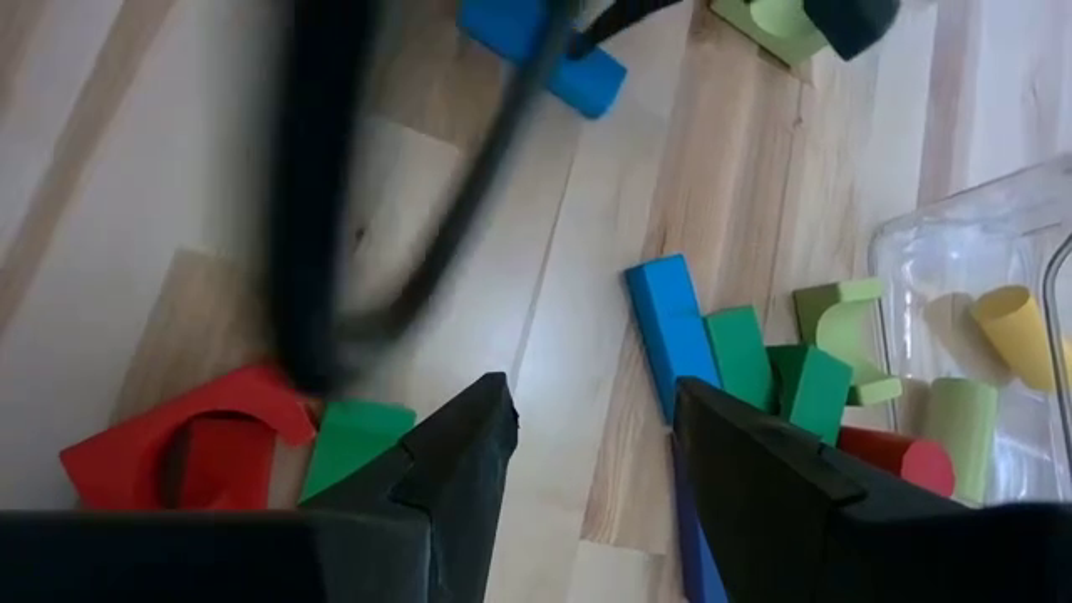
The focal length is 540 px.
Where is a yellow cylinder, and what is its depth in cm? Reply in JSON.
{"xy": [1014, 327], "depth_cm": 30.6}
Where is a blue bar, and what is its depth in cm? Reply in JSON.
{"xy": [672, 335], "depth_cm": 23.7}
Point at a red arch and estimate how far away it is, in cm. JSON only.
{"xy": [126, 464], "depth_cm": 15.1}
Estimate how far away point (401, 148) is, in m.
0.219
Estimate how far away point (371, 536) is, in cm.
4.2
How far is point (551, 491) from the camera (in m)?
0.225
